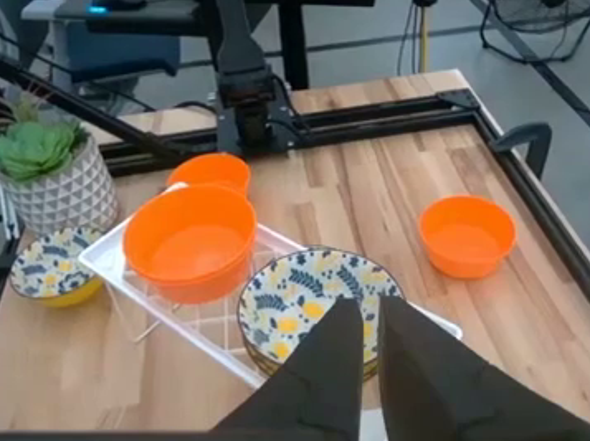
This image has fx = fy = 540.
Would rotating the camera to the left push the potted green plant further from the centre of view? no
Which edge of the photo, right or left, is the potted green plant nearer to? left
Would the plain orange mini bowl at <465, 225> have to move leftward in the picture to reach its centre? yes
